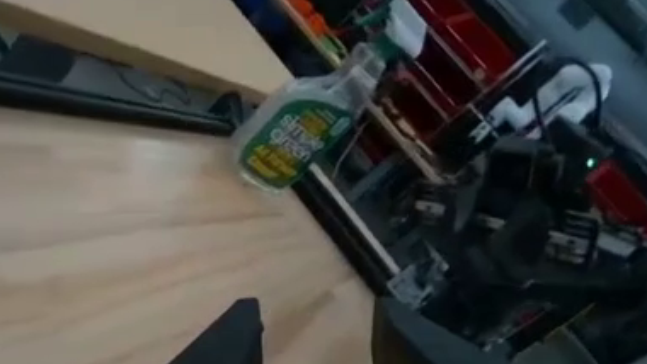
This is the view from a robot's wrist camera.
Which one's nearer, the surface at (92, 135) or the surface at (436, 26)?
surface at (92, 135)
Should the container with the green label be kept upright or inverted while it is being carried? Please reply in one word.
Upright
68cm — is the surface at (4, 155) closer than that to the camera? (yes/no)
Yes.
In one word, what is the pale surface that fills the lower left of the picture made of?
Wood
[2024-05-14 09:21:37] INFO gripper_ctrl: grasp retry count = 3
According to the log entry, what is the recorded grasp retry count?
The recorded grasp retry count is 3.
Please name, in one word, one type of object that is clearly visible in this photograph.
Bottle
Please report how much more distance separates the camera from the spray bottle seen at (297, 130) than from the surface at (184, 255). Measure in cm. Number only.
20.2
How far from the camera would you say the surface at (312, 106) is (cm)? Number only.
65.8
